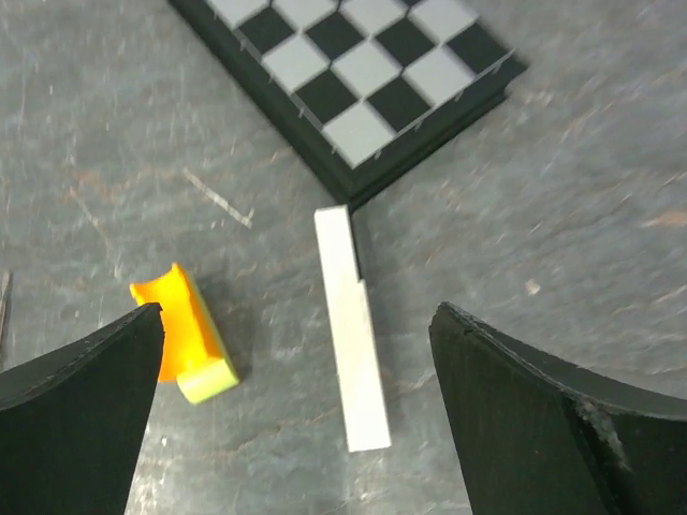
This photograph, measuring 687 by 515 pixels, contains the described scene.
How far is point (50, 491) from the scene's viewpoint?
0.254ft

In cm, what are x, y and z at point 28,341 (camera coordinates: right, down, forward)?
(-22.2, 5.9, 30.6)

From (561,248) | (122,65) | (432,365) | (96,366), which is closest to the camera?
(96,366)

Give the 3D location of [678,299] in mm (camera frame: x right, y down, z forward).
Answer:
(224, 29, 331)

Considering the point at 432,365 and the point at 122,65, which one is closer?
the point at 432,365

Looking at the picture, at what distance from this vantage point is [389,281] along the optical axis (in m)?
0.33

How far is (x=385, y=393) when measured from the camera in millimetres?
307

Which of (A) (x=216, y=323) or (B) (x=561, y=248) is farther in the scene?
(B) (x=561, y=248)

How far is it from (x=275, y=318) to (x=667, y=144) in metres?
0.31

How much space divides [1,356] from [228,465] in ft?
0.58

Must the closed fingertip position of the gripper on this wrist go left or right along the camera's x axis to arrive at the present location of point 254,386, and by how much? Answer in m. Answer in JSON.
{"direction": "left", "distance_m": 0.044}

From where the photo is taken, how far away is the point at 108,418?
10.1 cm

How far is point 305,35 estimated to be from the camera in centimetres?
33.1

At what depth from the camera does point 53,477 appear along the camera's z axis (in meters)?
0.08

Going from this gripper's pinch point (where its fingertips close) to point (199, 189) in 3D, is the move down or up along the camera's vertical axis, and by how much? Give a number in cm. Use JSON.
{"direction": "up", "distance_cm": 6.8}

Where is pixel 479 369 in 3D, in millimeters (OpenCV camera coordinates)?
(32, 26, 112)

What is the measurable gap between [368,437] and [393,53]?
25.6 centimetres

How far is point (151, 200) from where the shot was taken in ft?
1.10

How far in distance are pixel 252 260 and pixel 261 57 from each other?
0.14m

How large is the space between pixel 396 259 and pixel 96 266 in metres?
0.22

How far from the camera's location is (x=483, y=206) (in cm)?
34.4

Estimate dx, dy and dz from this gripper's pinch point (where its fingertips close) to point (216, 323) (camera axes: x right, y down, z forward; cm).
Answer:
(-7.3, 2.8, 16.6)

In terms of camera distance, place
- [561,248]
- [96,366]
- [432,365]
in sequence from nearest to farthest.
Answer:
[96,366] < [432,365] < [561,248]

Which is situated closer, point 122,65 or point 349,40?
point 349,40

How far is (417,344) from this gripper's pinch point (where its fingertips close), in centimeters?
18.4

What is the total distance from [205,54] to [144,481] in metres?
0.32

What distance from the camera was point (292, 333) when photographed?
315 millimetres
